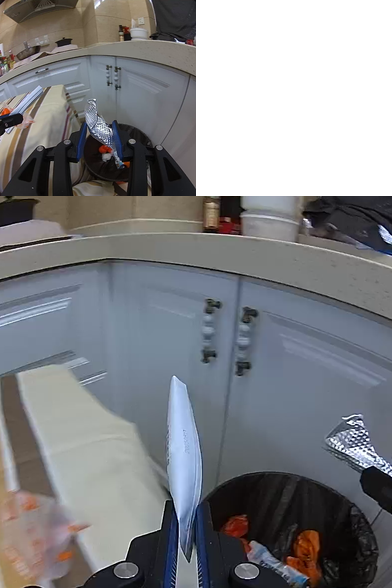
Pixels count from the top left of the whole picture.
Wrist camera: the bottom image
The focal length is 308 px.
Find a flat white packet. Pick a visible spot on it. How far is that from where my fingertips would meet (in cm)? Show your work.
Where the fingertips would meet: at (188, 516), depth ≈ 13.1 cm
Flat white packet: at (183, 458), depth ≈ 13.4 cm
Ahead = object depth - fingertip depth = 13.4 - 13.1 = 0.3 cm
Right of the fingertips ≈ -0.2 cm
Down from the fingertips ≈ -2.5 cm
Distance = sqrt(ahead^2 + right^2 + down^2) = sqrt(0.3^2 + (-0.2)^2 + (-2.5)^2) = 2.5 cm
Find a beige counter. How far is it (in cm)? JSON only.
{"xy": [237, 254], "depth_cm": 39.2}
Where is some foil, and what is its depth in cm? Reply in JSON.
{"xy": [352, 438], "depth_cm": 18.3}
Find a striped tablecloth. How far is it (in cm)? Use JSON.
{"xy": [48, 433], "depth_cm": 28.0}
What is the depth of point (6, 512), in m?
0.20
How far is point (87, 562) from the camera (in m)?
0.18
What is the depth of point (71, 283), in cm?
62.5
